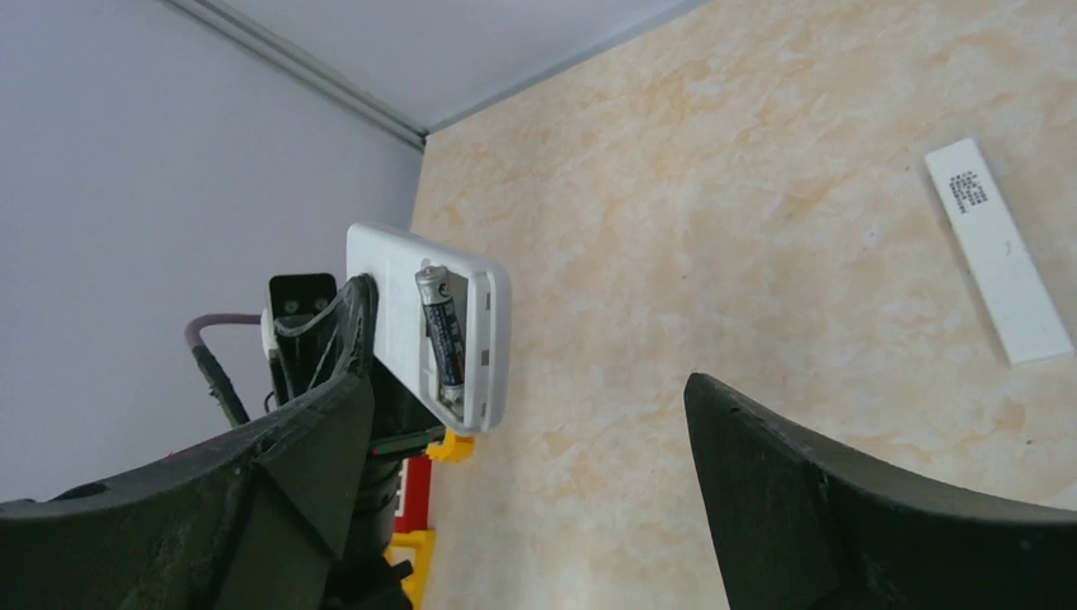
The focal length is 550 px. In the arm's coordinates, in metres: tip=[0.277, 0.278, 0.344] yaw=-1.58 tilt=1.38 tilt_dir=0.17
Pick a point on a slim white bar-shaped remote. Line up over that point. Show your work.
Slim white bar-shaped remote: at (1030, 327)
Where the gripper would land: (847, 494)
Error right in the picture ≈ 0.123 m
Error up in the picture ≈ 0.080 m
Picture right, in the arm's axes = (cos(yaw), sin(yaw)) = (cos(-1.58), sin(-1.58)) = (-0.009, -1.000)
Picture up, in the arm's axes = (-sin(yaw), cos(yaw)) = (1.000, -0.009)
Move = error right × picture right + error up × picture up = 0.123 × (-0.009, -1.000) + 0.080 × (1.000, -0.009) = (0.079, -0.124) m
Target = tip + move = (0.277, 0.278) + (0.079, -0.124) = (0.356, 0.154) m
Length of the move = √(0.079² + (-0.124)²) = 0.147 m
Lined up to begin with (within 0.02 m)? 0.147 ≥ 0.02, so no
